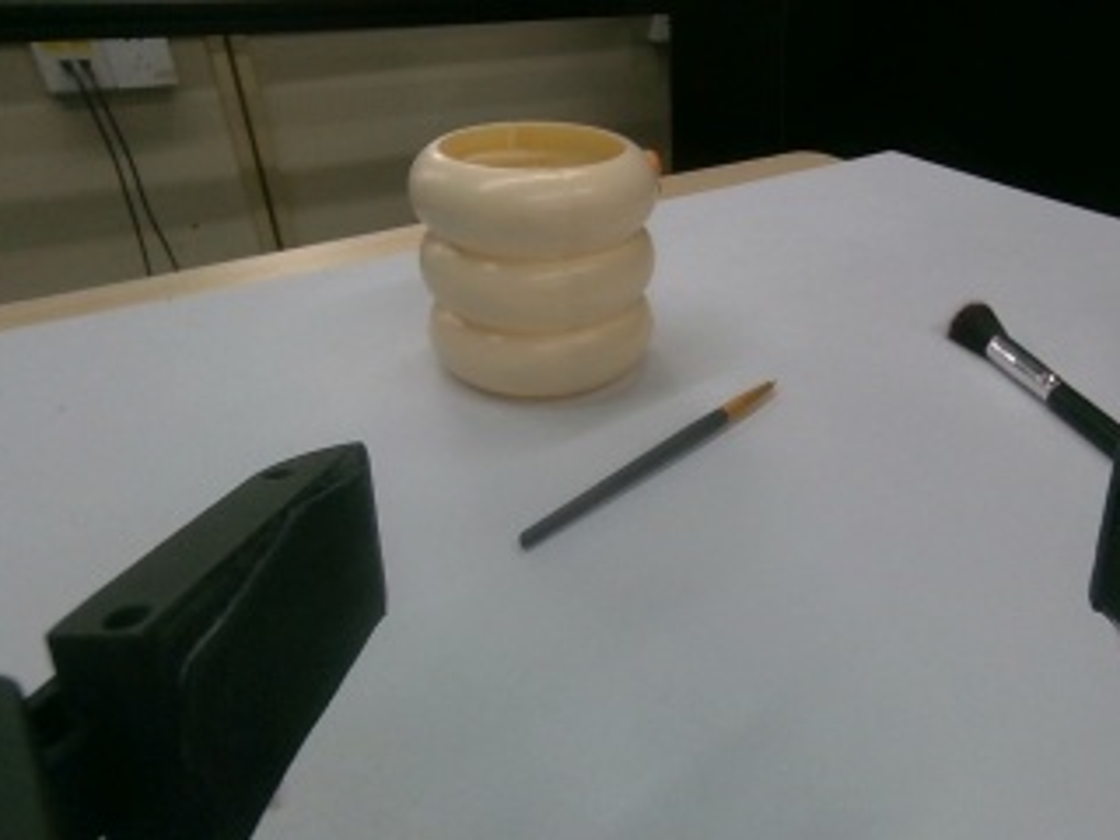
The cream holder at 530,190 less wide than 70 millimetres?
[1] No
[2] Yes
1
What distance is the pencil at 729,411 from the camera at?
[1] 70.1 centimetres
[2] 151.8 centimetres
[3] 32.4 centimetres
3
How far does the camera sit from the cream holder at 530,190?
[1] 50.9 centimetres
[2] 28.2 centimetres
2
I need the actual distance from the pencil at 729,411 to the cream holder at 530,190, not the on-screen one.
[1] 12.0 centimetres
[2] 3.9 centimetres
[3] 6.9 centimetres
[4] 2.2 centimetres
1
